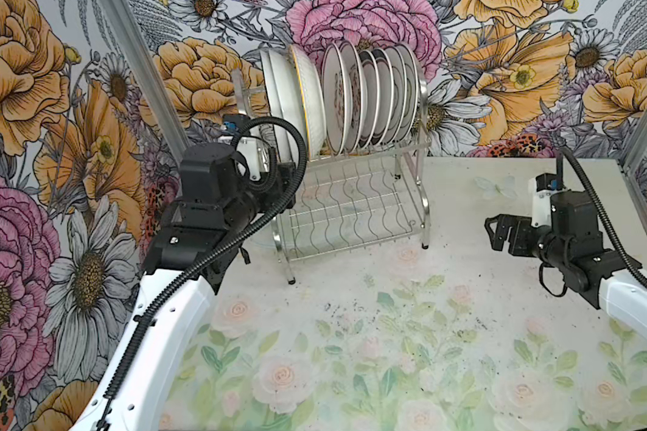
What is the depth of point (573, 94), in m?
1.13
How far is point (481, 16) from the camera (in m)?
0.97
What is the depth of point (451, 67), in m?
1.06
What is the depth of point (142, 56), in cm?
100.5
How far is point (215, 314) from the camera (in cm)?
95.9
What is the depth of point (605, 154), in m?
1.29
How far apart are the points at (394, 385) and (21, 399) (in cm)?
59.5
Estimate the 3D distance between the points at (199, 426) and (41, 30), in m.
0.71
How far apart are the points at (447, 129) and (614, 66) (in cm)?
41.4
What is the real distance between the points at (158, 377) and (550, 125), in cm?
106.0
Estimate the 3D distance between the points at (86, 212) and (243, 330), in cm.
36.9
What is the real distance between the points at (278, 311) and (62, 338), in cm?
37.3
